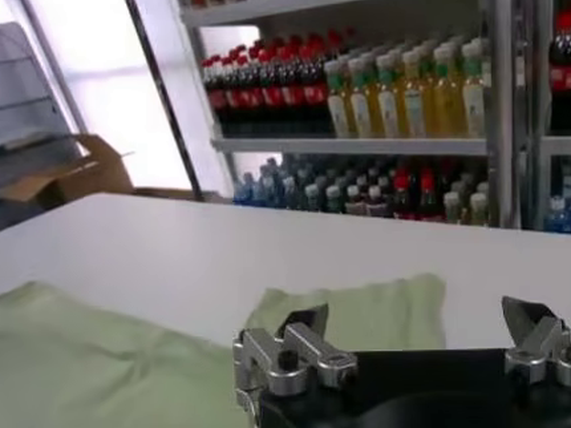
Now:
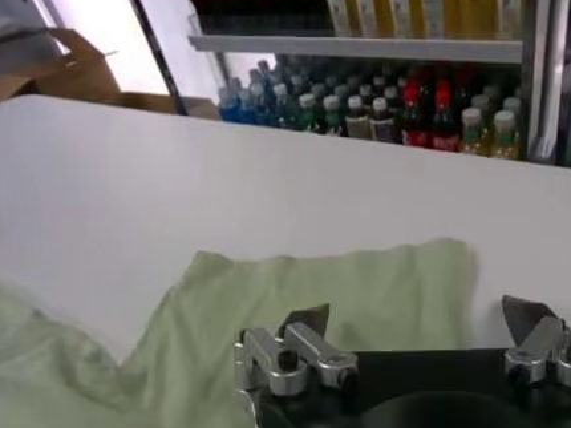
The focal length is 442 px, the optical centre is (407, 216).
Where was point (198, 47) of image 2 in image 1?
[218, 148]
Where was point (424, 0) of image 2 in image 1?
[408, 109]
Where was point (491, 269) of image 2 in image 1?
[454, 289]
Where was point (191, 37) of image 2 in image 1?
[213, 141]
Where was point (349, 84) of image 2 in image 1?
[347, 175]
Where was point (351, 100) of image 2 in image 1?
[349, 189]
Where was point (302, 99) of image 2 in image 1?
[307, 189]
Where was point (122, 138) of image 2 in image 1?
[185, 222]
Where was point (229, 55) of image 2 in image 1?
[236, 154]
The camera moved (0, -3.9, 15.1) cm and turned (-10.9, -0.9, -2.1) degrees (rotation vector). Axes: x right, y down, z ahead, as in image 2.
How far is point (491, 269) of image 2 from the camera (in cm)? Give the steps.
Same point in image 1: (454, 289)
Lens distortion: small
Corrected for the turn = (454, 289) rotated by (10.9, 0.9, 2.1) degrees = (459, 206)
Disparity in y = 206 - 269 = -63 px
Pixels from centre = 206 - 216 = -10 px
Depth = (focal length × move down - pixels from centre × move ahead) / disparity = (442 × (-3.9) - (-10) × 15.1) / (-63) = (-1723.8 - (-151)) / (-63) = -1572.8 / (-63) = 25.0 cm
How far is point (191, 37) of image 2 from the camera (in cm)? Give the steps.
Same point in image 1: (213, 141)
Lens distortion: small
Corrected for the turn = (213, 141) rotated by (10.9, 0.9, 2.1) degrees = (216, 44)
Disparity in x = 216 - 191 = 25 px
Pixels from centre = 216 - 407 = -191 px
Depth = (focal length × move right - pixels from centre × move ahead) / disparity = (442 × 0 - (-191) × 15.1) / 25 = (0 - (-2884.1)) / 25 = 2884.1 / 25 = 115.4 cm
